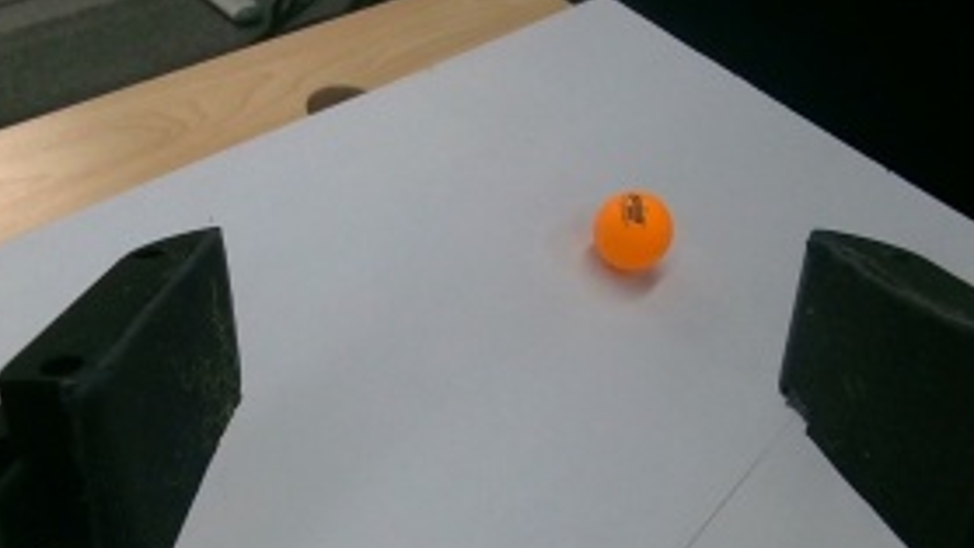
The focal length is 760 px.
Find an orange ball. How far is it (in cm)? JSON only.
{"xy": [637, 225], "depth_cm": 37.2}
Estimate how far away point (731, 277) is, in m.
0.415
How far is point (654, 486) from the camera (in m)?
0.321
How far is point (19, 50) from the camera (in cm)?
151.3
